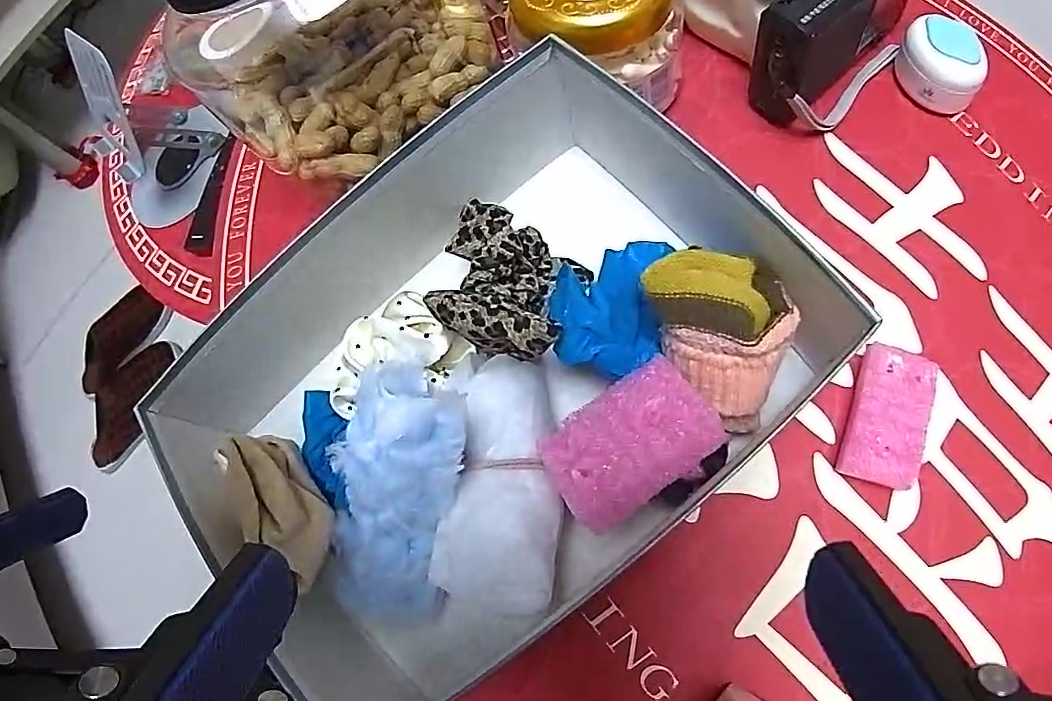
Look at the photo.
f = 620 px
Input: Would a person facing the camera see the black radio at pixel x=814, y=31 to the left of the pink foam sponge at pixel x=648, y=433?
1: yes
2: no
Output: 1
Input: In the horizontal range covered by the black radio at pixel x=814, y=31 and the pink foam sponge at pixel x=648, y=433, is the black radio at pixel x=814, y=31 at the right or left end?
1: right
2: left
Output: 1
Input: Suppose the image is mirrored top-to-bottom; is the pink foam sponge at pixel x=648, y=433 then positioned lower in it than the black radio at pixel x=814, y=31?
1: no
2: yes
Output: 1
